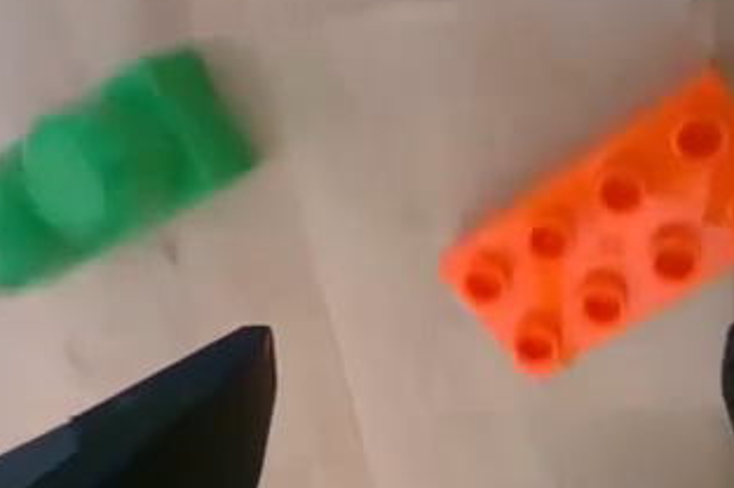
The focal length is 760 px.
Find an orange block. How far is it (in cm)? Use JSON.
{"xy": [681, 195], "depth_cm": 13.0}
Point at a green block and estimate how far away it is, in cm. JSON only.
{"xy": [118, 160], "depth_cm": 14.4}
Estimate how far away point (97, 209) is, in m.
0.144
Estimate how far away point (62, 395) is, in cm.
22.0
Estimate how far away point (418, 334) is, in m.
0.179
